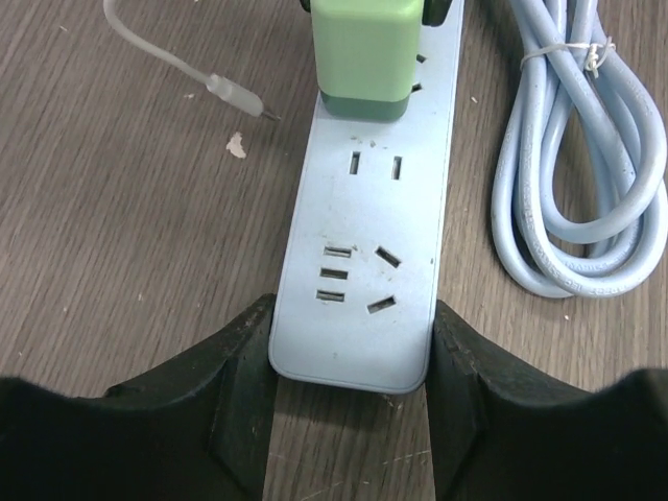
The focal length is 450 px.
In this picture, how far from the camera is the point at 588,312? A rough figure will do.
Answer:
Around 16 centimeters.
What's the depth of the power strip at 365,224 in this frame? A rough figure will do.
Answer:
Around 13 centimeters.
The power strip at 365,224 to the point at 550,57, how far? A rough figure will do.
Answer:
Around 10 centimeters.
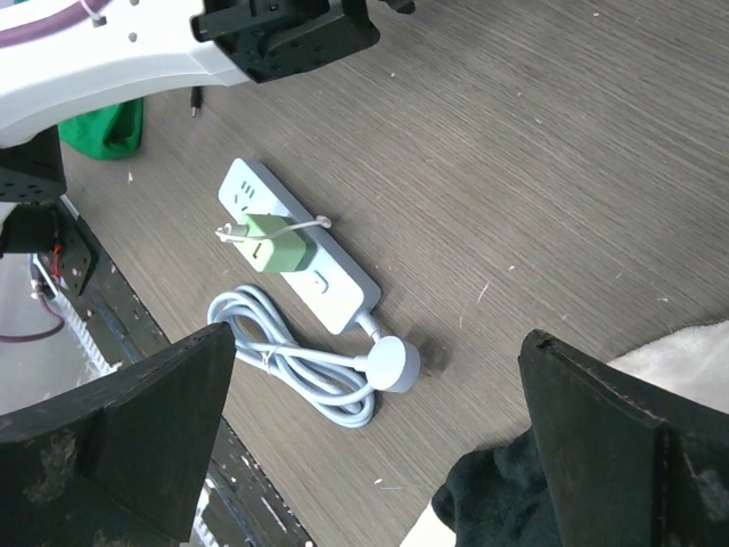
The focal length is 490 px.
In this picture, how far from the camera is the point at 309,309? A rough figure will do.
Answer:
Around 41 centimeters.
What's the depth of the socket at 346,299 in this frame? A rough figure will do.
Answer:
Around 35 centimeters.
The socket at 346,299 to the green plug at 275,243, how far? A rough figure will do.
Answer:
Around 6 centimeters.
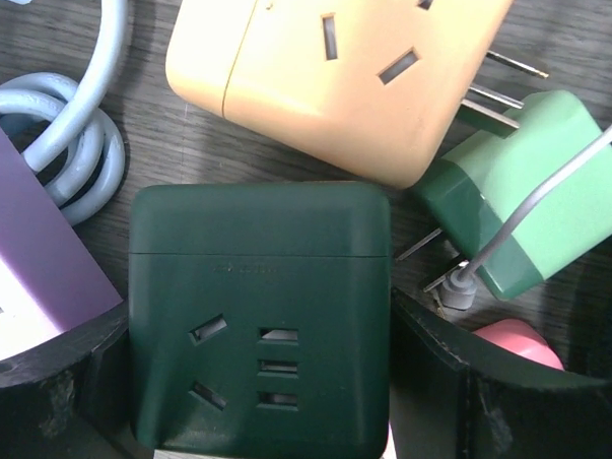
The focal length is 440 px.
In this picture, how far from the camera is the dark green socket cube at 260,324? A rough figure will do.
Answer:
Around 8 centimeters.
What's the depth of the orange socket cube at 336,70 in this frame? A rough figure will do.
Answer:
Around 8 centimeters.
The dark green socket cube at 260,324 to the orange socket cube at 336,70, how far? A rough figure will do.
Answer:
Around 5 centimeters.
